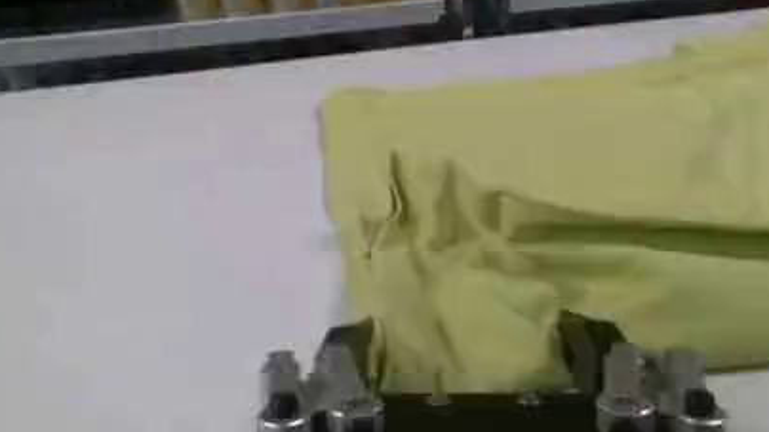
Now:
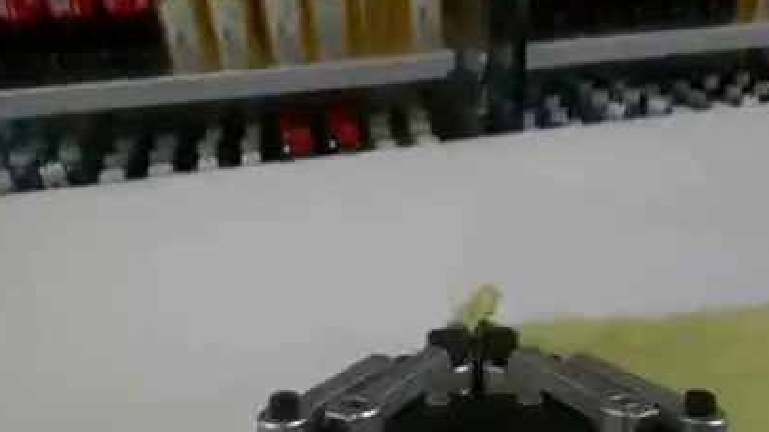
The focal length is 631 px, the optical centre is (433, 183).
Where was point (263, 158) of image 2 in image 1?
hidden
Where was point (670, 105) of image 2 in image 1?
hidden
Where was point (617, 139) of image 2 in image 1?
[562, 43]
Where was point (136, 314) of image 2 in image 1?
[124, 158]
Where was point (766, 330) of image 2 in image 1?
[644, 159]
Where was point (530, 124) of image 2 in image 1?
hidden
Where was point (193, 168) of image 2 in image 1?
hidden
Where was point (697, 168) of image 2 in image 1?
[627, 60]
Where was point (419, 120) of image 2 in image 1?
hidden
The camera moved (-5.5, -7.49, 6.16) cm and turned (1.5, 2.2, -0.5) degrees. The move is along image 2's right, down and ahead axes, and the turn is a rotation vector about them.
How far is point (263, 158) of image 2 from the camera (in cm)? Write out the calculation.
In image 1: hidden, so can't triangulate
Depth ≈ 102.6 cm
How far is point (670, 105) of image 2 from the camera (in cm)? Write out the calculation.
In image 1: hidden, so can't triangulate
Depth ≈ 119.6 cm
